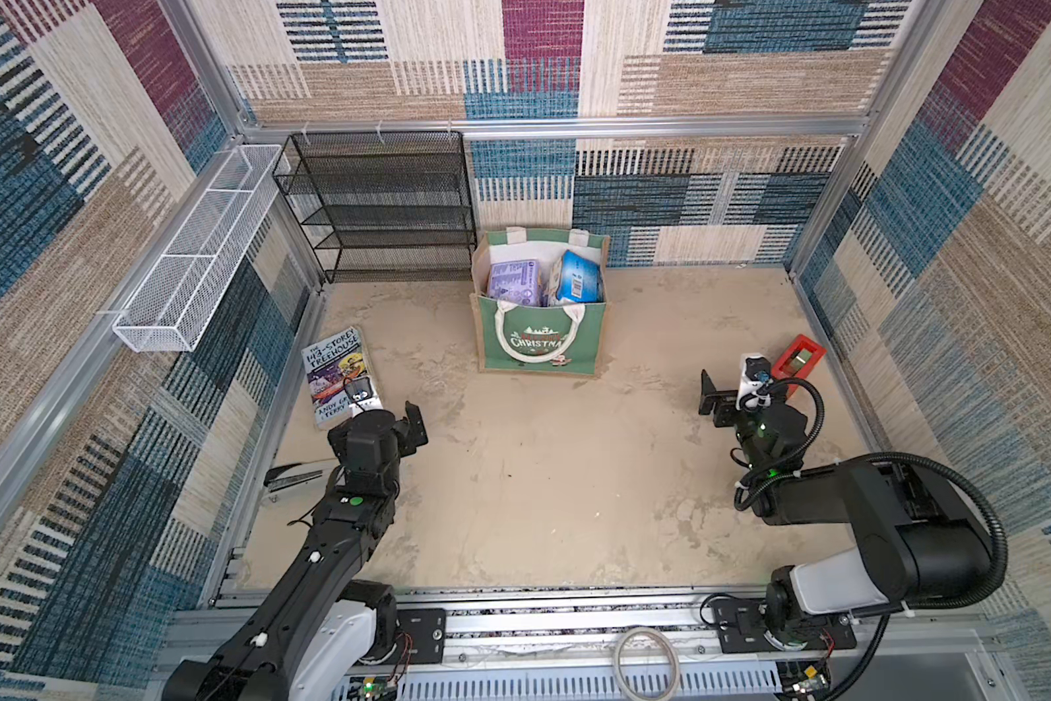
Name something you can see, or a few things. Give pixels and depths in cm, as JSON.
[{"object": "black wire mesh shelf", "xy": [374, 204], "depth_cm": 111.8}]
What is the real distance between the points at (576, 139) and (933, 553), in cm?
84.8
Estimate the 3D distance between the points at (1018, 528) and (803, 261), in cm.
68.2
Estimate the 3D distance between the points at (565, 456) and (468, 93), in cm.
69.5
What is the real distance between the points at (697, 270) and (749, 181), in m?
0.24
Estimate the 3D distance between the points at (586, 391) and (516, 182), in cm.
47.2
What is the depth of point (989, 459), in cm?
74.0
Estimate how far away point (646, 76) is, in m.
0.90
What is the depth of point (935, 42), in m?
0.83
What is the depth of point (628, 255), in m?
1.25
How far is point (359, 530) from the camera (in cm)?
58.0
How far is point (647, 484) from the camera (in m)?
0.90
